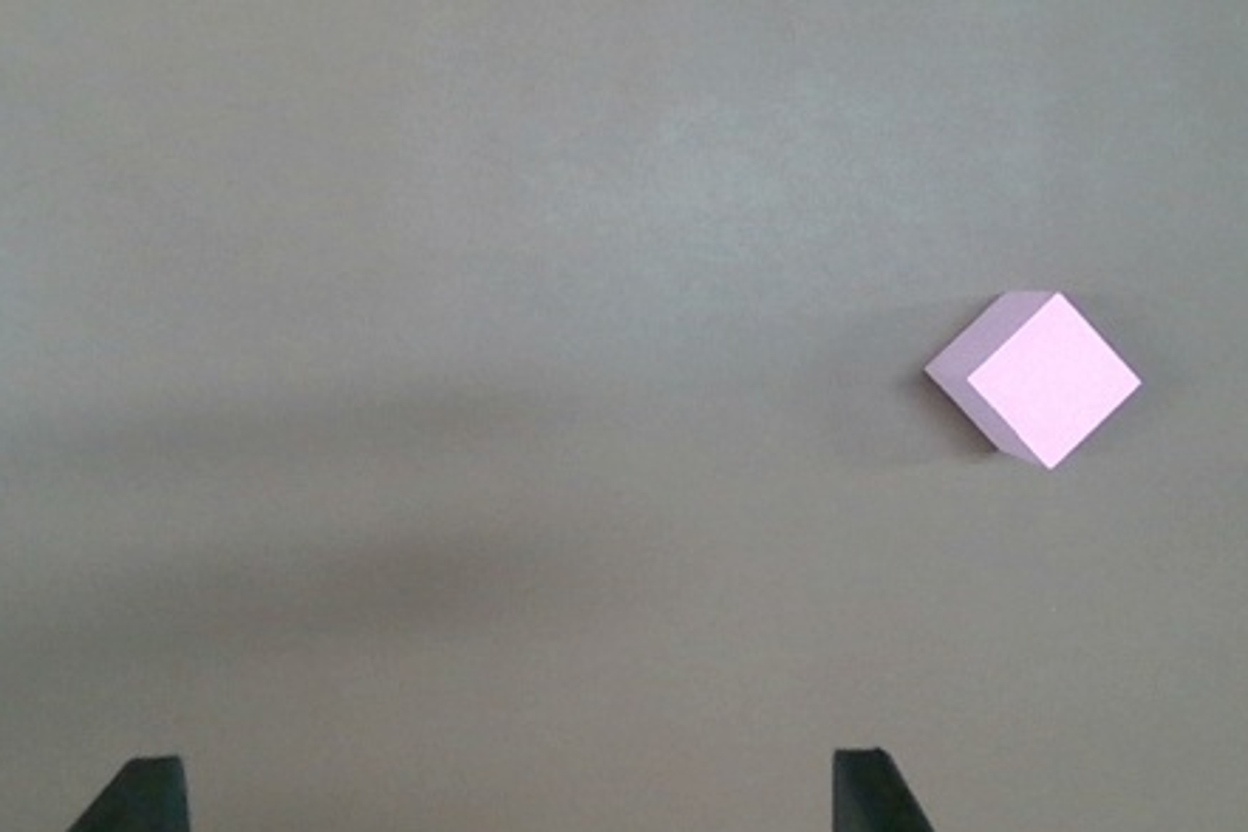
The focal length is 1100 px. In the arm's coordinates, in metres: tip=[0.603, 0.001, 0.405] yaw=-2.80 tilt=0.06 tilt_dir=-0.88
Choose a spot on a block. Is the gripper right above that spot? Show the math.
Block: pixel (1037, 377)
Going straight down, the gripper lands at: (574, 431)
Error right in the picture ≈ 0.216 m
Error up in the picture ≈ 0.029 m
Picture right, in the arm's axes = (cos(yaw), sin(yaw)) = (cos(-2.80), sin(-2.80)) = (-0.942, -0.335)
Picture up, in the arm's axes = (-sin(yaw), cos(yaw)) = (0.335, -0.942)
Move = error right · picture right + error up · picture up = 0.216 · (-0.942, -0.335) + 0.029 · (0.335, -0.942) = (-0.194, -0.100) m
Goal = tip + move = (0.603, 0.001) + (-0.194, -0.100) = (0.409, -0.099) m
Length of the move = √((-0.194)² + (-0.100)²) = 0.218 m
Lined up (within 0.02 m)? 0.218 ≥ 0.02, so no
